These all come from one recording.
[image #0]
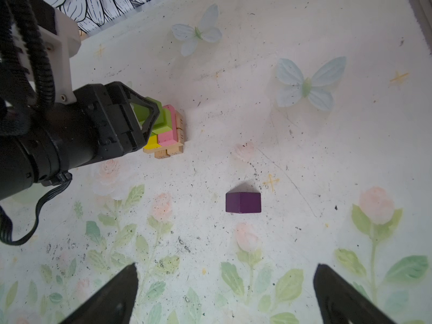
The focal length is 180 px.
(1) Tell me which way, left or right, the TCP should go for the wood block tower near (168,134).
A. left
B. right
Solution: A
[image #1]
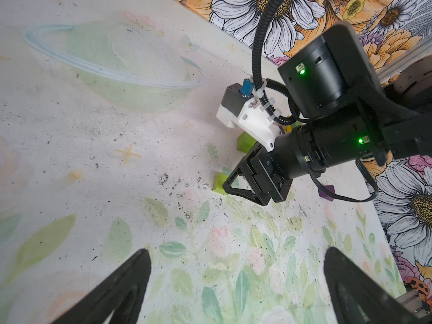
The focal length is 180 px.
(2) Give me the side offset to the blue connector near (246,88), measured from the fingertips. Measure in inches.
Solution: right: 0.5 inches
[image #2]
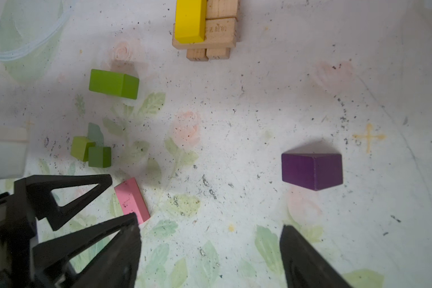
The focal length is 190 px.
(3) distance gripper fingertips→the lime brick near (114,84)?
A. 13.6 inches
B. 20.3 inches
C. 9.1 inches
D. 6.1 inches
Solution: C
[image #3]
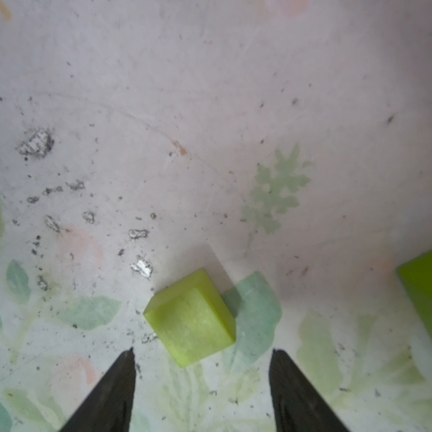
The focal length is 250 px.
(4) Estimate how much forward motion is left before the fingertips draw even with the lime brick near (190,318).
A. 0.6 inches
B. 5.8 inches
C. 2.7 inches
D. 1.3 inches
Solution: A
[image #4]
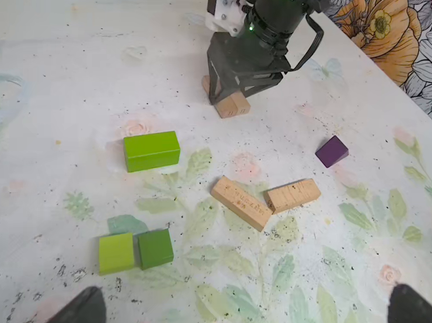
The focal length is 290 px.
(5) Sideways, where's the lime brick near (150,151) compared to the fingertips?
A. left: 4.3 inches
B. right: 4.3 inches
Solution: A
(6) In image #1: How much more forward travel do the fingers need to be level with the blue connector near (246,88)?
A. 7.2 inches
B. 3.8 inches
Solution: A
